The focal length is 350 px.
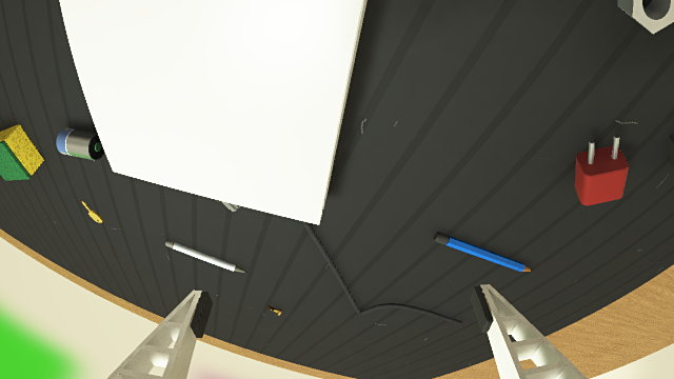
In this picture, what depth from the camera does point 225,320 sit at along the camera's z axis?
22.99 inches

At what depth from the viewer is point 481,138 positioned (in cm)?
21.1

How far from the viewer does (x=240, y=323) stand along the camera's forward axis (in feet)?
1.897

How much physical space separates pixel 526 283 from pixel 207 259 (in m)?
0.367

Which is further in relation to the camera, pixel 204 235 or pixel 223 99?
pixel 204 235

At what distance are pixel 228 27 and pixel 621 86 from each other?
0.757 feet

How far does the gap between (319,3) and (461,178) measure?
0.159 meters

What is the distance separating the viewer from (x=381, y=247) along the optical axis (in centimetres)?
31.9

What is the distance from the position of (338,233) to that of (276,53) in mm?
190

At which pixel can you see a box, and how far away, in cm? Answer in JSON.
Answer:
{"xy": [220, 93], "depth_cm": 18.3}

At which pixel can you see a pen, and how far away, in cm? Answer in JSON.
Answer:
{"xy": [203, 256], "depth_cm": 39.1}

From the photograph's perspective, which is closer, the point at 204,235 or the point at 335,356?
the point at 204,235

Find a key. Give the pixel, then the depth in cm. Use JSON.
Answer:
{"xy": [93, 214], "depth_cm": 38.5}

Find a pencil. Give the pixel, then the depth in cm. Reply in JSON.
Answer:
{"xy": [479, 252], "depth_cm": 28.9}

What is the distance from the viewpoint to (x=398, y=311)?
0.419m

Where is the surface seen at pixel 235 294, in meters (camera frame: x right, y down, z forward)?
(-0.148, 0.152, 0.473)

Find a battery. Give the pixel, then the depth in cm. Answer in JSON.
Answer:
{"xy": [80, 143], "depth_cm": 25.2}

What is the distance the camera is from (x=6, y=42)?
199 mm

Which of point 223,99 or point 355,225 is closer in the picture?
point 223,99

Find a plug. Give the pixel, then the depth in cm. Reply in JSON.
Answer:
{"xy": [600, 174], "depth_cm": 18.0}

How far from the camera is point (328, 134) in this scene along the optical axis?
0.193 meters

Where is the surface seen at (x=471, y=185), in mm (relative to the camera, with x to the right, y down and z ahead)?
(99, -3, 243)

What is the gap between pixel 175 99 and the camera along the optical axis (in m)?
0.191
